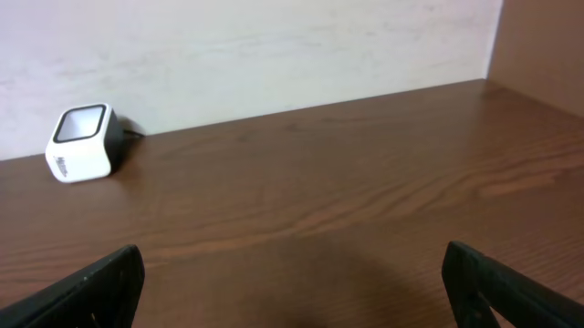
Give the depth of pixel <496, 70> relative to the camera. Give it in inches. Answer: About 23.4 inches from the camera.
Depth of pixel <282, 78> from the viewer (inches)? Answer: Pixel <282, 78> sits about 22.0 inches away.
Tell me how far into the scene pixel <297, 231> sits, measured from the camera. Give it in inches. Answer: Its depth is about 12.8 inches.
Camera distance of pixel <499, 148> (inches)? Answer: That's 16.1 inches.
Would you say pixel <270, 43> lies more than 10 inches from where the camera is? Yes or no? Answer: yes
For this image, is the camera closer to pixel <172, 122> or not, when compared with pixel <400, 210>? Yes or no? Answer: no
distance pixel <297, 231> and pixel <400, 210>
Give it in inches. Answer: Somewhere around 4.7 inches.
